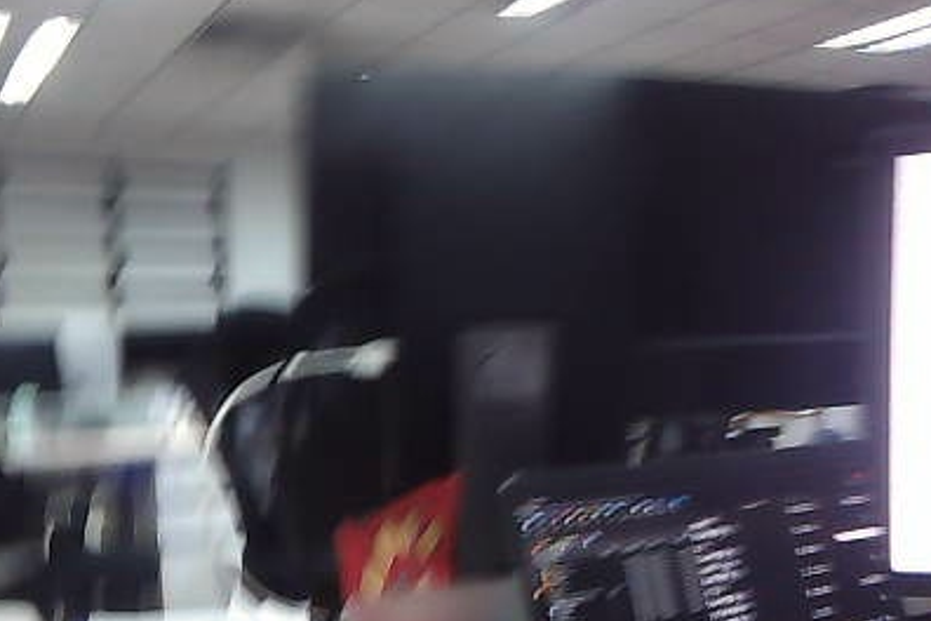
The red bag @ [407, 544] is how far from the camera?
It's roughly 0.836 m from the lens.

